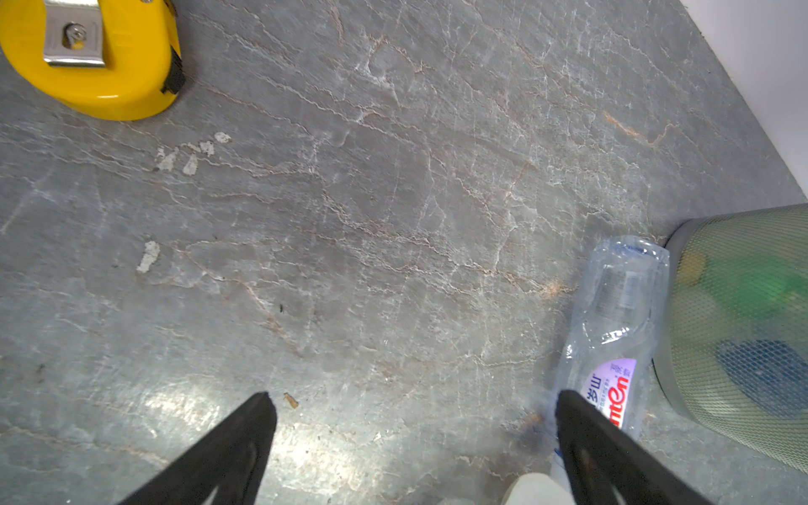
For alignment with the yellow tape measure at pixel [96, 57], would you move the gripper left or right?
Left!
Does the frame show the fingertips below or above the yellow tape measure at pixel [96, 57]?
The fingertips appear below the yellow tape measure at pixel [96, 57] in the frame.
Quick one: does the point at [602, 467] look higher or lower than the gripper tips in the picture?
In the picture, the point at [602, 467] appears lower than the gripper tips.
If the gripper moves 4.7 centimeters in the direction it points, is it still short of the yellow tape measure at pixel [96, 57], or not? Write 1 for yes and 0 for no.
1
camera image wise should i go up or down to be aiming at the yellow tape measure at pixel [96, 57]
I'd say up.
